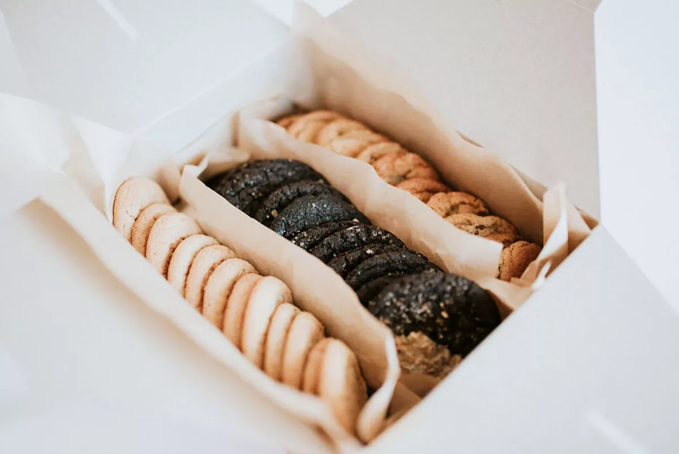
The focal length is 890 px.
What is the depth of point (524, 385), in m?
0.441
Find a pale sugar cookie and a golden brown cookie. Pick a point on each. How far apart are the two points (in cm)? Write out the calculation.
Pale sugar cookie: at (261, 316), depth: about 47.9 cm
Golden brown cookie: at (342, 384), depth: about 44.6 cm
Offset in the image plane: about 5.3 cm
Depth offset = 47.9 - 44.6 = 3.3 cm
Distance = sqrt(offset in the image plane^2 + depth offset^2) = sqrt(5.3^2 + 3.3^2) = 6.2 cm
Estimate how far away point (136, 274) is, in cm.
48.9
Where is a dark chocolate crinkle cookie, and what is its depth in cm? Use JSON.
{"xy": [437, 309], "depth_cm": 46.8}
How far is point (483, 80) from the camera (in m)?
0.563
